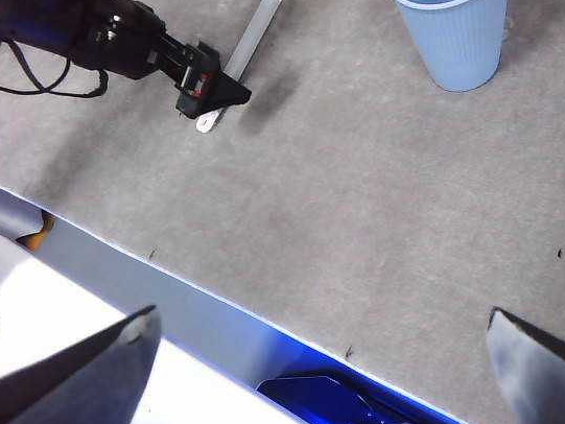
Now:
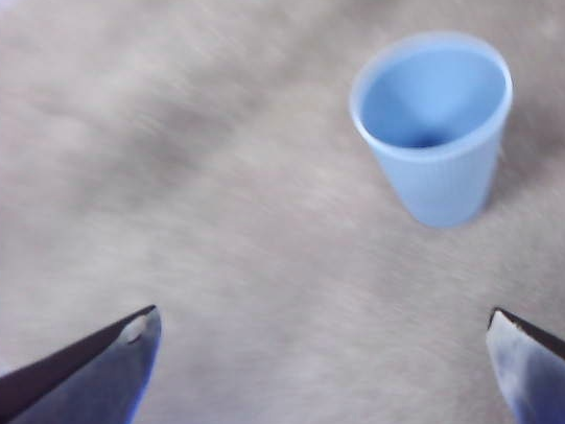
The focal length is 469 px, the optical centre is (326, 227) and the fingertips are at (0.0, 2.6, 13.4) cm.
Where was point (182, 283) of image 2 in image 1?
[253, 163]
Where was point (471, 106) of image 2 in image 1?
out of view
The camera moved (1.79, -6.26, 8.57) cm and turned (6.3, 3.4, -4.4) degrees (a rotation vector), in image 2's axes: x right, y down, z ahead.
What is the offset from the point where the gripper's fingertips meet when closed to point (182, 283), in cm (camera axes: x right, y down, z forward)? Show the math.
Match in image 1: (253, 163)
Lens distortion: small
With the camera's turn undone = (253, 163) rotated by (-6.3, -3.4, 4.4) degrees = (228, 208)
Parallax in y = 208 - 283 = -75 px
Pixels from centre = 208 - 227 = -19 px
Depth = (focal length * move down - pixels from centre * move ahead) / parallax = (469 * (-6.26) - (-19) * 8.57) / (-75) = (-2935.94 - (-162.83)) / (-75) = -2773.11 / (-75) = 37.0 cm
Right of the camera = (x - centre x) * depth / focal length = (182 - 326) * 37.0 / 469 = -11.4 cm
Down from the camera = (y - centre y) * depth / focal length = (283 - 227) * 37.0 / 469 = 4.4 cm
From the fingertips = (right, down, depth) - fingertips = (-11.4, 4.4, 37.0) - (0.0, 2.6, 13.4) = (-11.4, 1.8, 23.6) cm
Would closing now pinch that exact spot? no
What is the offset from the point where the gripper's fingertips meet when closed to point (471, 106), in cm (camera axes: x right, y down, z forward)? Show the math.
Match in image 1: out of view, so can't triangulate
Depth by eye: about 28.7 cm
Right of the camera = (x - centre x) * depth / focal length = (471 - 326) * 28.7 / 469 = 8.9 cm
Down from the camera = (y - centre y) * depth / focal length = (106 - 227) * 28.7 / 469 = -7.4 cm
From the fingertips = (right, down, depth) - fingertips = (8.9, -7.4, 28.7) - (0.0, 2.6, 13.4) = (8.9, -10.0, 15.3) cm
Would closing now pinch that exact spot? no
